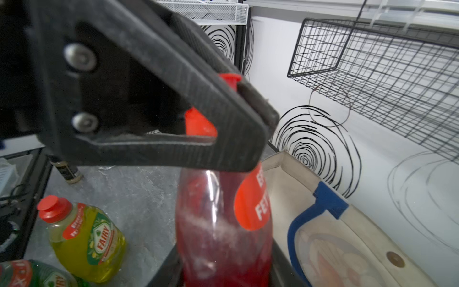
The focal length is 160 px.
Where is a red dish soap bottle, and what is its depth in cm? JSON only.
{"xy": [223, 223], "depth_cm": 6.0}
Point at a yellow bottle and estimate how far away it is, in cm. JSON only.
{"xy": [86, 240], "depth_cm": 25.5}
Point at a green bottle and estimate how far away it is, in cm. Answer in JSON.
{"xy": [39, 275], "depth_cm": 21.6}
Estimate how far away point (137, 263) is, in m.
0.340
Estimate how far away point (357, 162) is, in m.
0.418
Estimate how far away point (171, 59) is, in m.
0.046
